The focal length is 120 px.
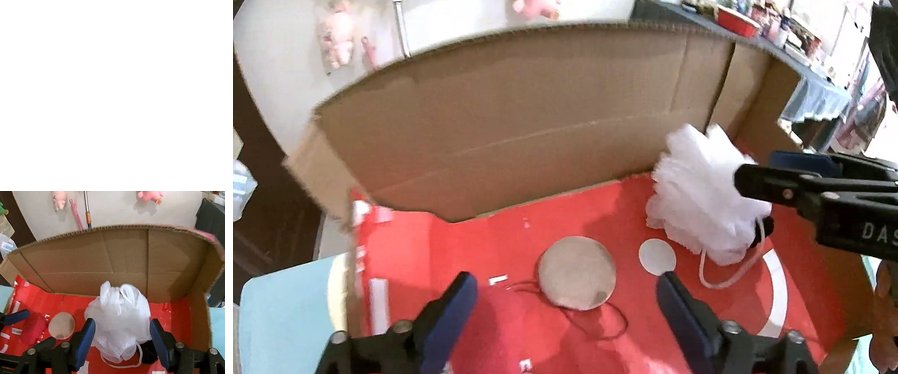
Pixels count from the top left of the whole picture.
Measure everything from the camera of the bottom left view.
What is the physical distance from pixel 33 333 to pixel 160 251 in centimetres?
25.4

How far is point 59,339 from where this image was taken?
0.184m

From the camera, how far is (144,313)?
131 mm

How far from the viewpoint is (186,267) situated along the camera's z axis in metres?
0.123

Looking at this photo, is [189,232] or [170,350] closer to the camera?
[170,350]

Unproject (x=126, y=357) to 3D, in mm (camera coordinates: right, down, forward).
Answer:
(17, 95, 131)

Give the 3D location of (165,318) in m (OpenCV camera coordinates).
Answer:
(0.088, 0.060, 0.179)

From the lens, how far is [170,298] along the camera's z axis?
183 mm

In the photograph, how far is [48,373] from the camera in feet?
0.499

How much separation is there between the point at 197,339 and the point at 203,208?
989 millimetres

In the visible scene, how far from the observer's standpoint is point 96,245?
0.434 ft

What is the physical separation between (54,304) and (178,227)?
26.3 cm

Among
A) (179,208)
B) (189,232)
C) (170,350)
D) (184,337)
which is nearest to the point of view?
(170,350)

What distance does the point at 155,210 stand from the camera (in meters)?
0.811

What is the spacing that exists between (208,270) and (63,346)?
153 mm

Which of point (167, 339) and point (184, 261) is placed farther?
point (184, 261)

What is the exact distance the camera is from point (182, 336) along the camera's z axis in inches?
5.69
